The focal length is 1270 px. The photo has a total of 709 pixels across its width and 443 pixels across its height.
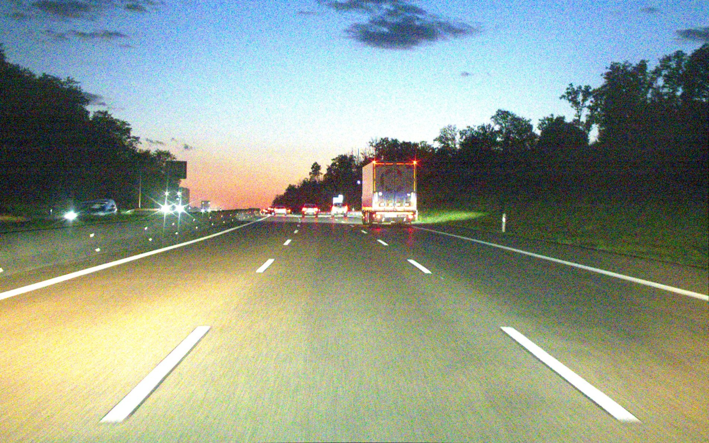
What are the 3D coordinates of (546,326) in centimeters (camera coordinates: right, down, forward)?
(220, 123, 1434)

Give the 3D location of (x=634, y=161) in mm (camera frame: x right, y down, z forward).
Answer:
(16428, -3223, 73688)

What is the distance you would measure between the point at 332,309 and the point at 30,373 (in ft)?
20.2

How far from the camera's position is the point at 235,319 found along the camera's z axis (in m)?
15.1

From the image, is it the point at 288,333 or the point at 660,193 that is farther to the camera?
the point at 660,193

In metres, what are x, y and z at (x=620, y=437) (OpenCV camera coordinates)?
(1.65, 1.35, 7.80)

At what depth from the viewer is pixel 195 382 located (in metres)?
9.95

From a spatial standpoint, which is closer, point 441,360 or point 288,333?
point 441,360

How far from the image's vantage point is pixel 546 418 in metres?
8.47

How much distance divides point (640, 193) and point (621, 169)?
14.4m

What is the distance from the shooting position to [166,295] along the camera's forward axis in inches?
723

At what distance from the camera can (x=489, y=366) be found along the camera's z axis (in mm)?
11052

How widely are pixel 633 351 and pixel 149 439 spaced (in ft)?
19.2

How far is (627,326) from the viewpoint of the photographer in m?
14.4

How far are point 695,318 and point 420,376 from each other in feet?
19.9

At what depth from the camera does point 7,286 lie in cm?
2025

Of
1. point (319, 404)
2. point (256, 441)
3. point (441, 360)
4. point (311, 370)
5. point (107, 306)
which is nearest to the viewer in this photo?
point (256, 441)

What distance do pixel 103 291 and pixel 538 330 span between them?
792 cm

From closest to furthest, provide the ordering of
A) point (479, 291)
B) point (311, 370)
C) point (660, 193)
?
point (311, 370)
point (479, 291)
point (660, 193)

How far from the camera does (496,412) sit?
28.6 ft

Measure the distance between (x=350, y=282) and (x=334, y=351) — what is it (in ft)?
31.0

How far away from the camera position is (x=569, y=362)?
11302 millimetres

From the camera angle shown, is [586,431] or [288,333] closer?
[586,431]
